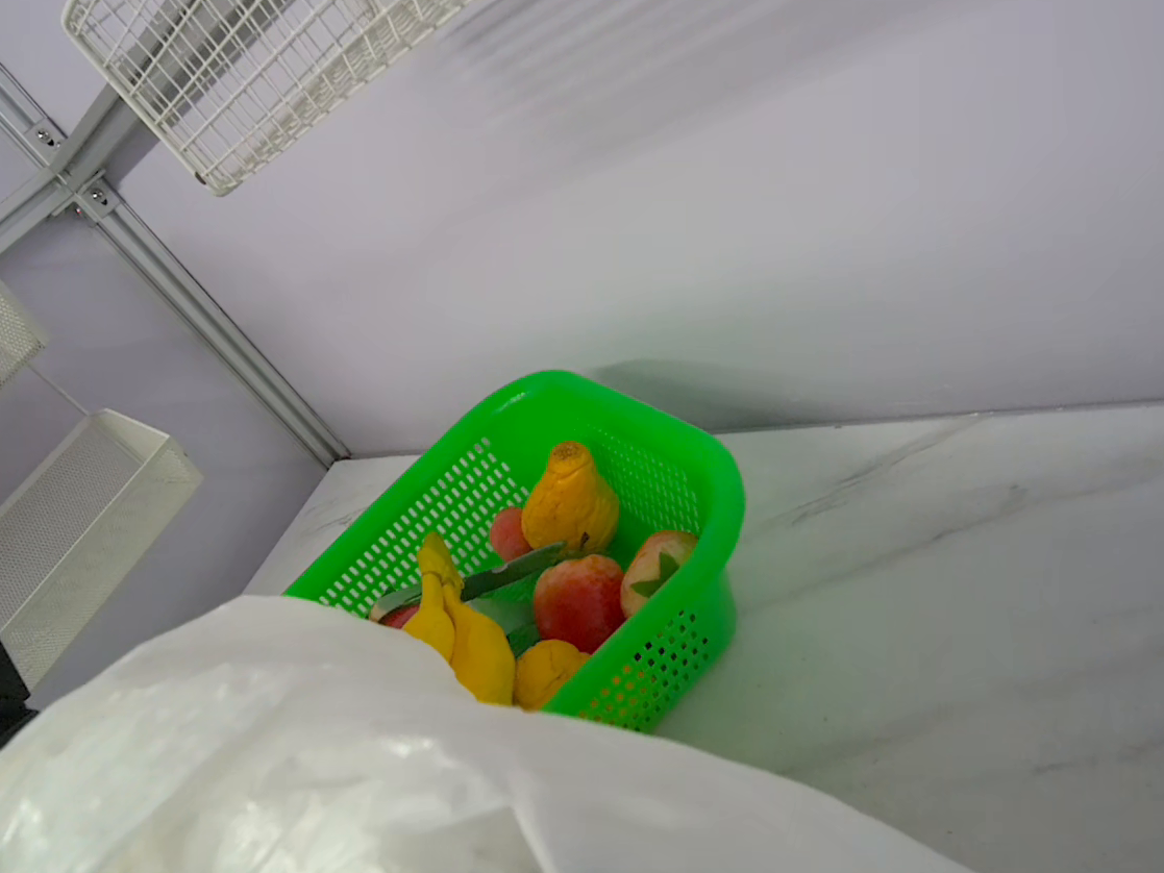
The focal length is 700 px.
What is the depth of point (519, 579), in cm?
45.8
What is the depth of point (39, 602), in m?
0.57
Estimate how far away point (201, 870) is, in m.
0.09
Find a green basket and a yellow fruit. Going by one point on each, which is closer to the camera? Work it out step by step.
Green basket: pixel (668, 467), depth ≈ 38.2 cm
Yellow fruit: pixel (570, 506), depth ≈ 44.9 cm
Depths: 38.2 < 44.9
Closer to the camera: green basket
